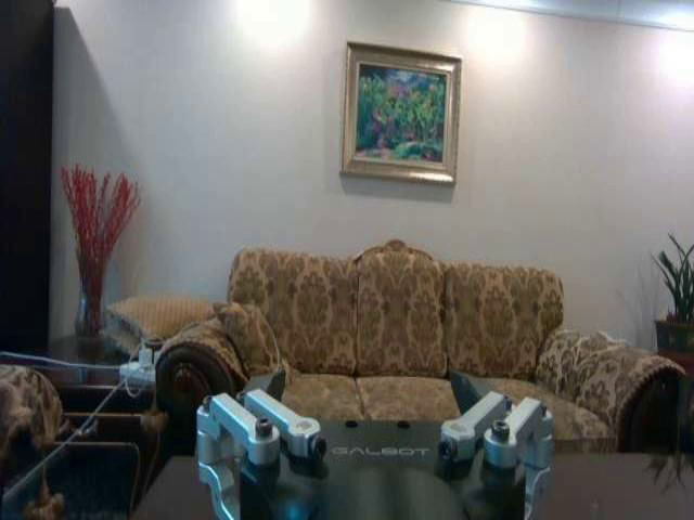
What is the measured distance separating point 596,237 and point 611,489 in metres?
1.980

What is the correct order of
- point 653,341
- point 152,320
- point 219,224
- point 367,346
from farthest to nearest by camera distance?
point 653,341 → point 219,224 → point 367,346 → point 152,320

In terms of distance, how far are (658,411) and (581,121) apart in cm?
157.6

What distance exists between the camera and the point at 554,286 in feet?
7.055

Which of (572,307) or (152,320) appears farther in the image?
(572,307)

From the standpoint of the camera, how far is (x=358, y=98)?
91.70 inches

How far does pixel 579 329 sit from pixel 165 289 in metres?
2.827

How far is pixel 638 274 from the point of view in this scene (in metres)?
2.527

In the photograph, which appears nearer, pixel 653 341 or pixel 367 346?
pixel 367 346

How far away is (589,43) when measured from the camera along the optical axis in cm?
248.4

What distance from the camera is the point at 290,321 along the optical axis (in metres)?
1.952

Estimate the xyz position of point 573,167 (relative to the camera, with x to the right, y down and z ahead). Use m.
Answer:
(1.568, -0.505, 2.478)

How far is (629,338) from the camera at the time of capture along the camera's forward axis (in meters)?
2.508

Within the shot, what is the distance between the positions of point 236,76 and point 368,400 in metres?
1.731

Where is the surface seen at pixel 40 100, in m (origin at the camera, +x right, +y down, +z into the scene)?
(-1.842, -0.719, 2.066)

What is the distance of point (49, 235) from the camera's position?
2.156m

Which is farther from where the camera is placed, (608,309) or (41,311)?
(608,309)

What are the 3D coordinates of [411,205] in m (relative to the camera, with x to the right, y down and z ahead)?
(0.404, -0.291, 2.387)

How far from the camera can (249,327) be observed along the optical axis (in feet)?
5.216

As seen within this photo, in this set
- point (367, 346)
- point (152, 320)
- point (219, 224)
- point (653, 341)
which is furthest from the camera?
point (653, 341)

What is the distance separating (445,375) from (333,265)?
803 mm

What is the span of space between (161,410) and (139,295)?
1030 mm

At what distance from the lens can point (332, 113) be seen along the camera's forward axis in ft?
7.630
